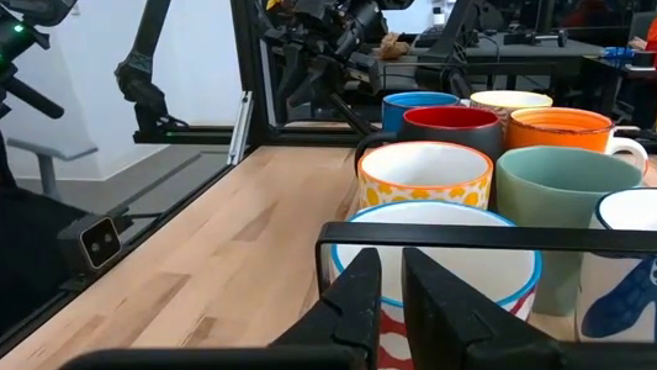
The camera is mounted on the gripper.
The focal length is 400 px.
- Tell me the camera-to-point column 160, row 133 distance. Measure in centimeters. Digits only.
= 89.3
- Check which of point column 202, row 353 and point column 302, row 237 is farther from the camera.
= point column 302, row 237
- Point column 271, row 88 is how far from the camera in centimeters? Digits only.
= 81.6
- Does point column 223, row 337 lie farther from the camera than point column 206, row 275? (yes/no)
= no
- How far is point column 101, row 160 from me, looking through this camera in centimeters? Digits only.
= 304.4
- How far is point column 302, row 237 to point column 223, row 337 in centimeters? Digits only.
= 16.9
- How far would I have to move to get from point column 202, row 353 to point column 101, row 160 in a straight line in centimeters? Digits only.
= 343.8
